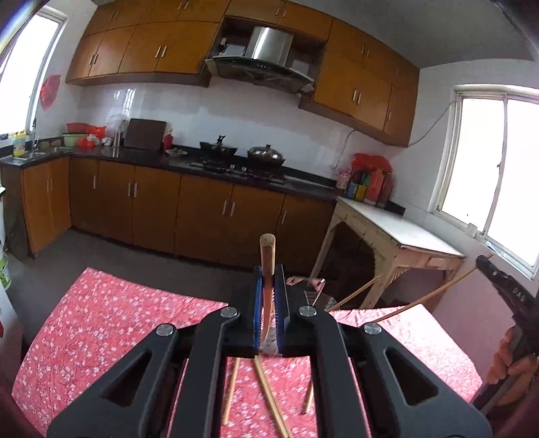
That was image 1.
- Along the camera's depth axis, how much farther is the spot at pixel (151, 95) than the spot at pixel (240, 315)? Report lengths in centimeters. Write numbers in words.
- one hundred forty-five centimetres
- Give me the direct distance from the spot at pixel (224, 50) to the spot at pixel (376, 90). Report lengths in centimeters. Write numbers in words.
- one hundred forty-six centimetres
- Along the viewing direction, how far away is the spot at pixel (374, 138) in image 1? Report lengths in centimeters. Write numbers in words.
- one hundred ninety-nine centimetres
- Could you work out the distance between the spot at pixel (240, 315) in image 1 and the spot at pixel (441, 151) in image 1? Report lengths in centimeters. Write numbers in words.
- two hundred centimetres
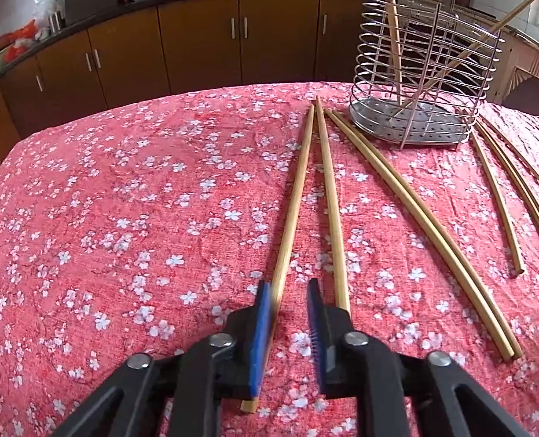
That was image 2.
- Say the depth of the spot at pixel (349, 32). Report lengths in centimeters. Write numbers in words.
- one hundred nine centimetres
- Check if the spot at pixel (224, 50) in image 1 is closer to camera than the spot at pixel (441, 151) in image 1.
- no
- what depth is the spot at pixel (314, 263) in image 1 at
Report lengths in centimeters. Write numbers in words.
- one hundred seventy-five centimetres
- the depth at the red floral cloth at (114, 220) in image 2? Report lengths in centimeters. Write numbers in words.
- seventeen centimetres
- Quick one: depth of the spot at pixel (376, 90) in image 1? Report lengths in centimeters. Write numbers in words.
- one hundred forty-four centimetres
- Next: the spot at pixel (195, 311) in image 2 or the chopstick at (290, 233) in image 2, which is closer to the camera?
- the spot at pixel (195, 311) in image 2
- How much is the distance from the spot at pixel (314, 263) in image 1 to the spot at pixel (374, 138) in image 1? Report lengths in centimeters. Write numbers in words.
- one hundred fifty-two centimetres
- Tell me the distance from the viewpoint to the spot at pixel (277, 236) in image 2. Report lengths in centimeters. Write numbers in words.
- sixteen centimetres
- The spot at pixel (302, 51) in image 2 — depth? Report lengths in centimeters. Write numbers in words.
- one hundred seventeen centimetres
